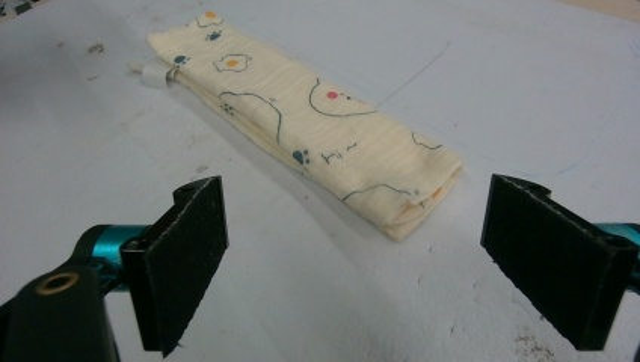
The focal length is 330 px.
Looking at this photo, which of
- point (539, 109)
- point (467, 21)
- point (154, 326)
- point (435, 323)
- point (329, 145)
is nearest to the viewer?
point (154, 326)

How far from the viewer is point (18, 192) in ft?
0.809

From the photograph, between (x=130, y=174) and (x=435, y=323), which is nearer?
(x=435, y=323)

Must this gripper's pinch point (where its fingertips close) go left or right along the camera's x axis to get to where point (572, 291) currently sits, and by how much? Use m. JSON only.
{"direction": "right", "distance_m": 0.046}

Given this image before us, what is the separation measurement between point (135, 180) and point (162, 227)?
0.640 feet

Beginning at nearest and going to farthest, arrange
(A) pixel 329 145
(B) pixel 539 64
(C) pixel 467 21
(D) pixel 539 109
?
1. (A) pixel 329 145
2. (D) pixel 539 109
3. (B) pixel 539 64
4. (C) pixel 467 21

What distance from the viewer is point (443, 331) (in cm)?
16.0

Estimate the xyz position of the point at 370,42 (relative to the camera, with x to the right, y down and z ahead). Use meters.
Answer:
(0.047, -0.127, 0.302)

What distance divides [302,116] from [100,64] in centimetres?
25.3

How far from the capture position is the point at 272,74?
0.839ft

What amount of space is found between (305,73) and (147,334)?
0.218 metres

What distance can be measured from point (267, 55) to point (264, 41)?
0.064 metres

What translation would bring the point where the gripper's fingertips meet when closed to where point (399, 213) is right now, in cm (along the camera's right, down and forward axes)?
(3.4, 1.1, 6.3)

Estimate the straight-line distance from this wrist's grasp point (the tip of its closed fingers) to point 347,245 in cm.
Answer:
8.5

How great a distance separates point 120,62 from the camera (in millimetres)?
333

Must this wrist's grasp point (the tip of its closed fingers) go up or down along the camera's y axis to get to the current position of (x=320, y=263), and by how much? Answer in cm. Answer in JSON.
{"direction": "down", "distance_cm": 4.1}

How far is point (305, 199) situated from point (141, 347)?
0.121 metres

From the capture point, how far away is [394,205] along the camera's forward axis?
169mm

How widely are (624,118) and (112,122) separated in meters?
0.388

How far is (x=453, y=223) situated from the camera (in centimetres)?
19.2

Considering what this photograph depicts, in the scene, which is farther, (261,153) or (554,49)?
(554,49)

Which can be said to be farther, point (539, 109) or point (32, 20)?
point (32, 20)

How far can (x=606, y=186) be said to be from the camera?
194mm

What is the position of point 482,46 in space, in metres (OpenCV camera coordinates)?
(0.141, -0.116, 0.282)

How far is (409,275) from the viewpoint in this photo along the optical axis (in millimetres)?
177

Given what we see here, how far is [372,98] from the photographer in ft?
0.851

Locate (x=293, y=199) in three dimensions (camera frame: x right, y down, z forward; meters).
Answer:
(-0.017, 0.013, 0.214)
